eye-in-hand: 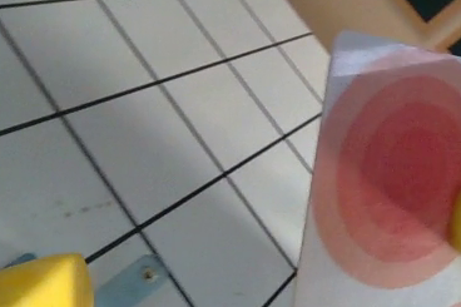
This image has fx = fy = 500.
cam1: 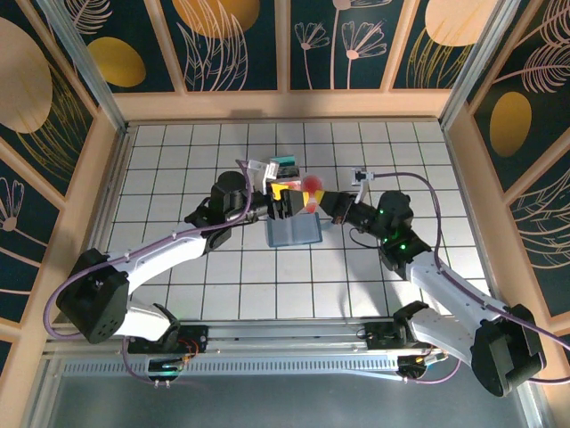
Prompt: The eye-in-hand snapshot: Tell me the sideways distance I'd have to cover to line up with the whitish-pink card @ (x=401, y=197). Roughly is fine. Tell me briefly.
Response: 25 mm right.

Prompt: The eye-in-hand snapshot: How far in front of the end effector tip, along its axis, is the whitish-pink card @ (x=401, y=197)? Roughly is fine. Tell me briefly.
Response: Something like 19 mm.

